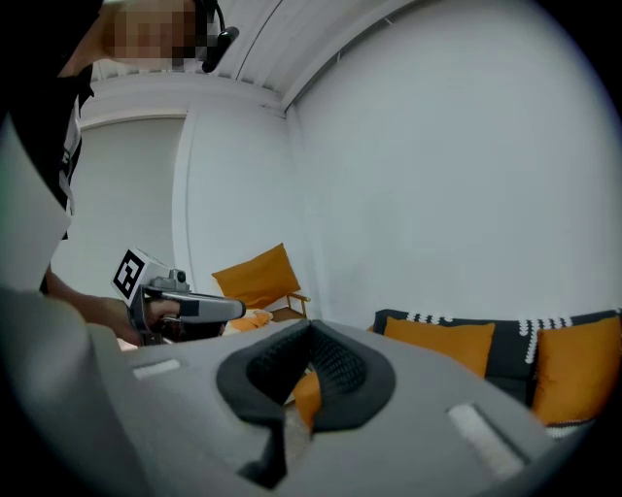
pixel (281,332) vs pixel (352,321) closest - Pixel (281,332)
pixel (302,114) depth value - 130.4 cm
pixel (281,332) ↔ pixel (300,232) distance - 128.6 cm
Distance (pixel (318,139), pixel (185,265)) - 147.8 cm
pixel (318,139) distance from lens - 117.4 cm
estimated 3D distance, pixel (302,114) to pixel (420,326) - 211.4 cm
